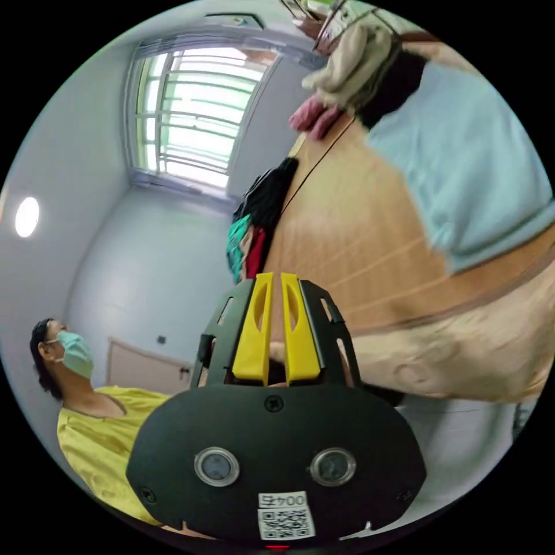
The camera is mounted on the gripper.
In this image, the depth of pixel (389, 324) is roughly 0.26 m.
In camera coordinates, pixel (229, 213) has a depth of 3.74 m.
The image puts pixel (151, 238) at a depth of 2.78 m.
